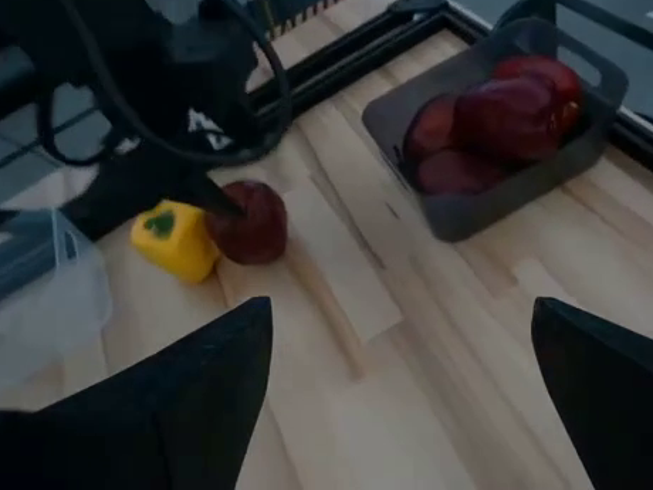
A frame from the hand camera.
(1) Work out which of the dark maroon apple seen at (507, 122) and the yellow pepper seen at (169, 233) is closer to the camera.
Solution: dark maroon apple
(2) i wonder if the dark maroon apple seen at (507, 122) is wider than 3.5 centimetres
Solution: Yes.
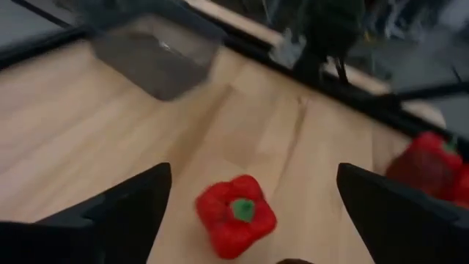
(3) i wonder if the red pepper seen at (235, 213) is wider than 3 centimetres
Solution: Yes.
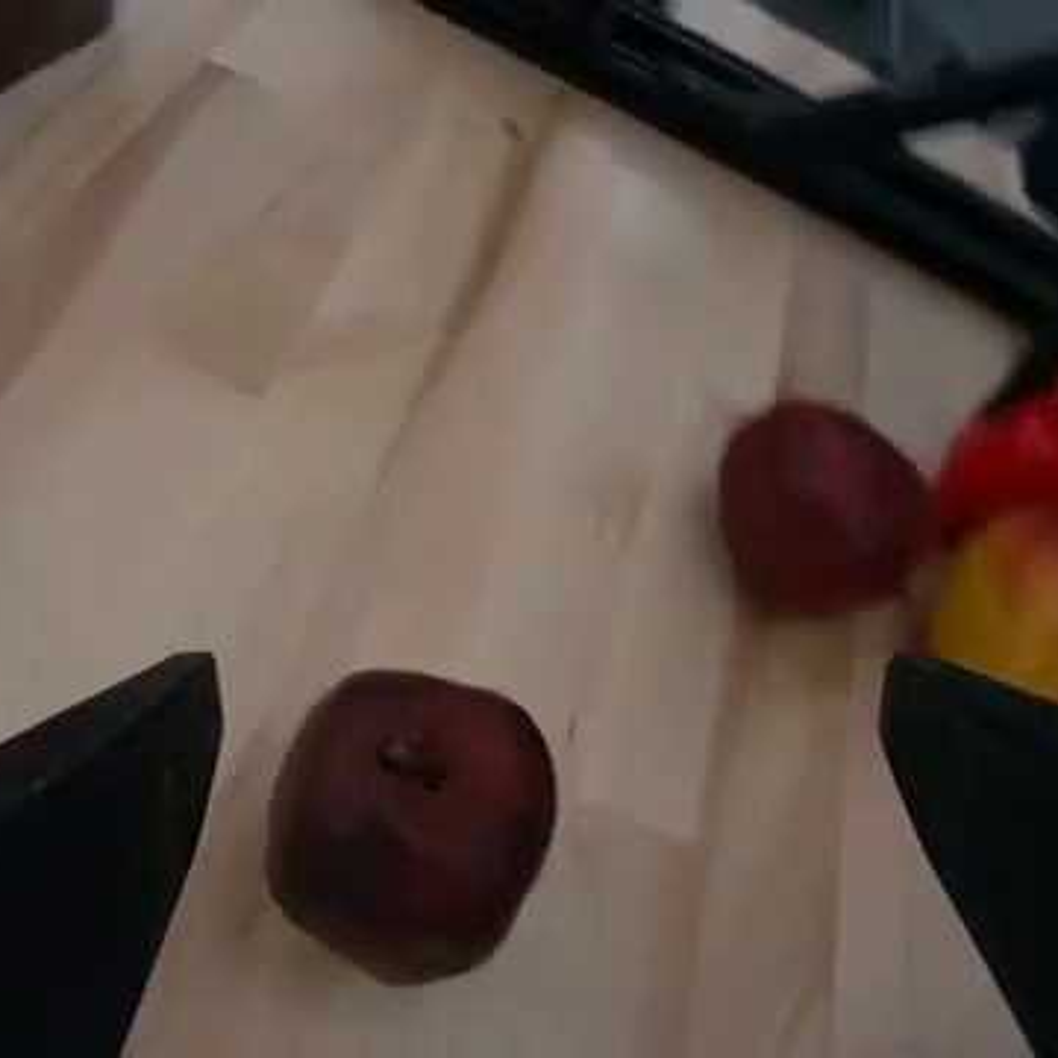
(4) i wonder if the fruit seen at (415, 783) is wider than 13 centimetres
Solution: No.
